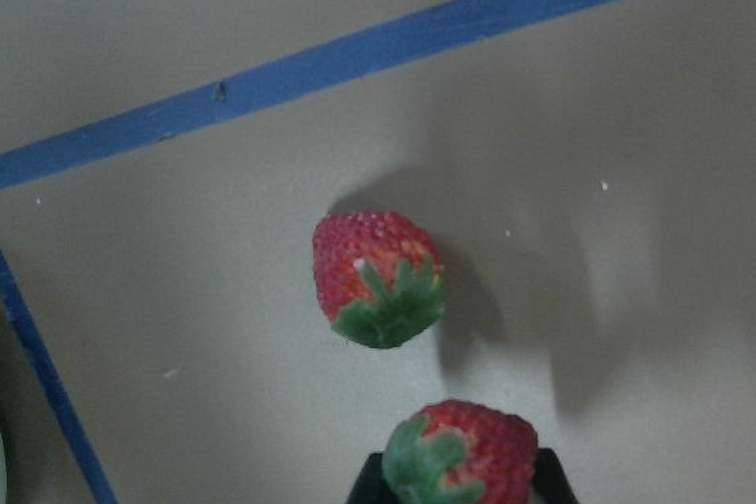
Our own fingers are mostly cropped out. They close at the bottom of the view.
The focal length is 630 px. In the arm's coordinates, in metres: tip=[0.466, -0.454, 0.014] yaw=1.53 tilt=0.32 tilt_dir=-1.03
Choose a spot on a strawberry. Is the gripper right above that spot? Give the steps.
Strawberry: pixel (458, 459)
Where the gripper would land: (470, 445)
Error right in the picture ≈ 0.007 m
Error up in the picture ≈ 0.029 m (as if seen from straight overhead; perspective puts the point's pixel below the landing spot)
Picture right, in the arm's axes = (cos(yaw), sin(yaw)) = (cos(1.53), sin(1.53)) = (0.041, 0.999)
Picture up, in the arm's axes = (-sin(yaw), cos(yaw)) = (-0.999, 0.041)
Move = error right × picture right + error up × picture up = 0.007 × (0.041, 0.999) + 0.029 × (-0.999, 0.041) = (-0.029, 0.008) m
Goal = tip + move = (0.466, -0.454) + (-0.029, 0.008) = (0.437, -0.446) m
Distance to move = √((-0.029)² + 0.008²) = 0.030 m
Lined up (within 0.02 m)? 0.030 ≥ 0.02, so no
